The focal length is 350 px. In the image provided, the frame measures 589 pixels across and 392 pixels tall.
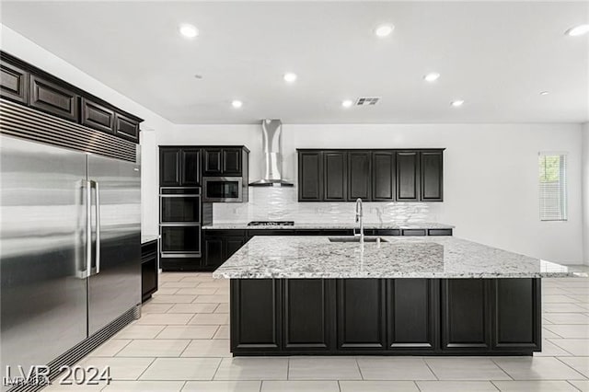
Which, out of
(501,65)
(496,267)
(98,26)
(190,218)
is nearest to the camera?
(496,267)

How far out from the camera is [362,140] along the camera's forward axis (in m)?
6.70

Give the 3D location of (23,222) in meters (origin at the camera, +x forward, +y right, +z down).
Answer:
(2.24, -1.72, 0.17)

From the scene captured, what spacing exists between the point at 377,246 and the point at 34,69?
3105 mm

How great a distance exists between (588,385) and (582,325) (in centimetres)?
144

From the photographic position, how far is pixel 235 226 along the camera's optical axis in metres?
6.00

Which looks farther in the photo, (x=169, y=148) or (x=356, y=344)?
(x=169, y=148)

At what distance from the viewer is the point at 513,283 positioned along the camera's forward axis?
2850mm

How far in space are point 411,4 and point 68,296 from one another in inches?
132

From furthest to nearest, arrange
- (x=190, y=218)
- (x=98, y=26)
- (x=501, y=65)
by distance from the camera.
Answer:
(x=190, y=218), (x=501, y=65), (x=98, y=26)

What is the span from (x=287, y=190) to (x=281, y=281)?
3930mm

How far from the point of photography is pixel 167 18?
2.74 metres

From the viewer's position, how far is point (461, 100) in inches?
202

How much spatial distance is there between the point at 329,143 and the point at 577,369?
4.86 meters

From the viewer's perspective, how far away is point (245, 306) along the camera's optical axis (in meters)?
2.86

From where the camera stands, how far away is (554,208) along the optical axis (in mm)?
6758

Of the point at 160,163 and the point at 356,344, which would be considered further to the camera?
the point at 160,163

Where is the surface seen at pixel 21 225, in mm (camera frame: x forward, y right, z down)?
(2227, -1722, 189)

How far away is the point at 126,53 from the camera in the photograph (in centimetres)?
341

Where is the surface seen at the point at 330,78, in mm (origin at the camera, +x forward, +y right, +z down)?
(4125, 425, -1372)

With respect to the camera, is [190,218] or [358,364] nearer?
[358,364]

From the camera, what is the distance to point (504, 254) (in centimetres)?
291

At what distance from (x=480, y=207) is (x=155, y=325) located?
19.4 ft
